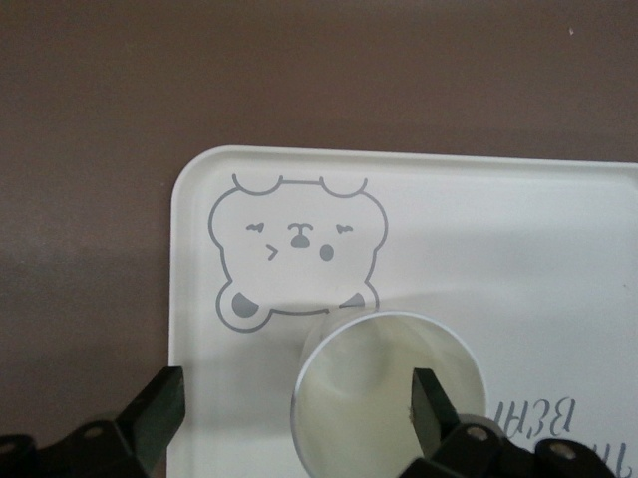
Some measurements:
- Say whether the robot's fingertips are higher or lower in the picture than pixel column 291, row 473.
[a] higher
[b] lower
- [a]
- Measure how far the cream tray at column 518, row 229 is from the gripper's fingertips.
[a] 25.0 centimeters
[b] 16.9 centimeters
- [b]
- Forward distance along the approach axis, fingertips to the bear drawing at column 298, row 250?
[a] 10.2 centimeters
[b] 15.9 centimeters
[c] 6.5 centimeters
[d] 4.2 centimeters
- [c]
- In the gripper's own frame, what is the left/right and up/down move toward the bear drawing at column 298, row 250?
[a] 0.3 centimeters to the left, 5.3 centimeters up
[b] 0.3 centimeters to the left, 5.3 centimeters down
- [a]
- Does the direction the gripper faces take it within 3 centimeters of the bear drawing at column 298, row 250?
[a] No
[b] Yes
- [a]
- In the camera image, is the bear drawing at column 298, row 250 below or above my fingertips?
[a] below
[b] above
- [b]
